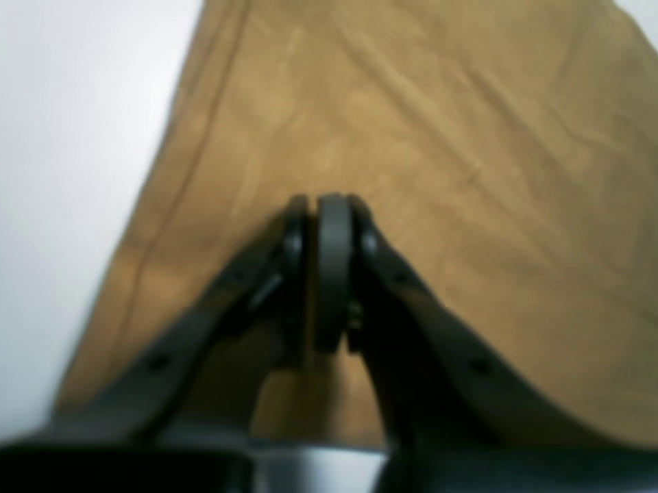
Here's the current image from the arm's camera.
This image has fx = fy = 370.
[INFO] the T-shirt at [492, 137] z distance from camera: 16.5 cm
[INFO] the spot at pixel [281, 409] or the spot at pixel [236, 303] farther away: the spot at pixel [281, 409]
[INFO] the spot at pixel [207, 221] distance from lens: 10.8 cm
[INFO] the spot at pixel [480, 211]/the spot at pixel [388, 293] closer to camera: the spot at pixel [388, 293]
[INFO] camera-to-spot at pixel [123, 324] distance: 9.6 cm
